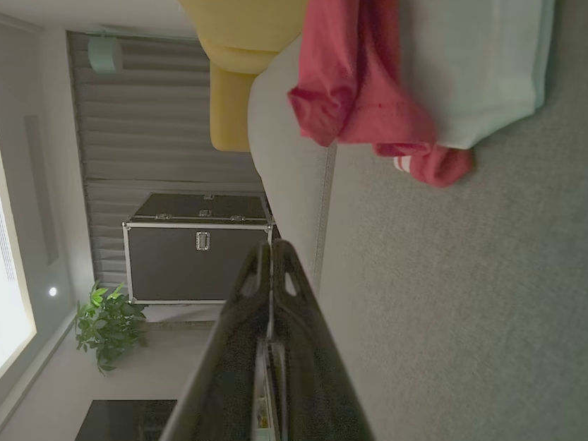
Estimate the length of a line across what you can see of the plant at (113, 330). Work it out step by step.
Actual size ≈ 62.4 cm
Opposite edges: (86, 303), (130, 347)
Apparent size = sqrt((130 - 86)^2 + (347 - 303)^2) = 62 px
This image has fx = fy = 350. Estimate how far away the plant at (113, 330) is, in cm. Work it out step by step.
Distance = focal length * actual size / apparent size = 350 * 62.4 / 62 = 352.3 cm
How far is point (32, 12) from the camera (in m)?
2.449
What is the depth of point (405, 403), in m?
0.211
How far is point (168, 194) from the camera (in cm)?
350.9
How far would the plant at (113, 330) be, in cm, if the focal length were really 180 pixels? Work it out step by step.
Distance = focal length * actual size / apparent size = 180 * 62.4 / 62 = 181.2 cm
